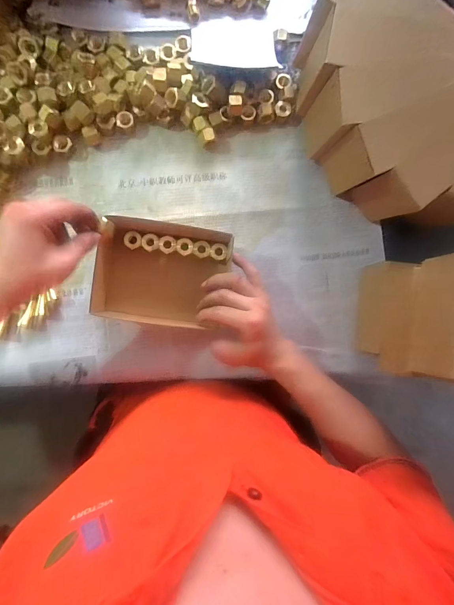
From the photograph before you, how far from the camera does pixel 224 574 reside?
18.9cm

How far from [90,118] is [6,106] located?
9.1 cm

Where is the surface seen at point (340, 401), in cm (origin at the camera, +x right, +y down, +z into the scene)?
(14.2, 12.4, 39.7)

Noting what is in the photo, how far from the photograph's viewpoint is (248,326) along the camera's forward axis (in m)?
0.348

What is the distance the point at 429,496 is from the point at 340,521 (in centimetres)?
14.9

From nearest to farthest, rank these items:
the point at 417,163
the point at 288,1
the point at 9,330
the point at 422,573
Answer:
the point at 422,573 → the point at 417,163 → the point at 9,330 → the point at 288,1

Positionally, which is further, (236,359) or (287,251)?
(287,251)

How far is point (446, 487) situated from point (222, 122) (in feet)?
6.075

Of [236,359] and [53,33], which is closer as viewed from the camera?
[236,359]

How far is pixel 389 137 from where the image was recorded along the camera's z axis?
0.337 metres

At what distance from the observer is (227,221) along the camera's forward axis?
43.2 cm

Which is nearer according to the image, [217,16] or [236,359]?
[236,359]

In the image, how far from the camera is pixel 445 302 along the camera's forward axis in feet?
0.939

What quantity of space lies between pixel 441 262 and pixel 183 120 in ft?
1.147

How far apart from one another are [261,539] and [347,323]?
306mm

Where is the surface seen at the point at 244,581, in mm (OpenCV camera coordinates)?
(10, 165, 187)

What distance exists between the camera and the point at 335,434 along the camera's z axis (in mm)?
394

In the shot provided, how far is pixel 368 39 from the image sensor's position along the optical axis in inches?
12.33

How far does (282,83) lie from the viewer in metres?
0.432

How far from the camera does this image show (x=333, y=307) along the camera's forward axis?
444mm

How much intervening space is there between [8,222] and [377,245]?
43.9 cm

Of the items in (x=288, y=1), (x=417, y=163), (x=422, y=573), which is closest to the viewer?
(x=422, y=573)

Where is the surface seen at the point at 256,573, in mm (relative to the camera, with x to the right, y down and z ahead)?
(18, 163, 191)
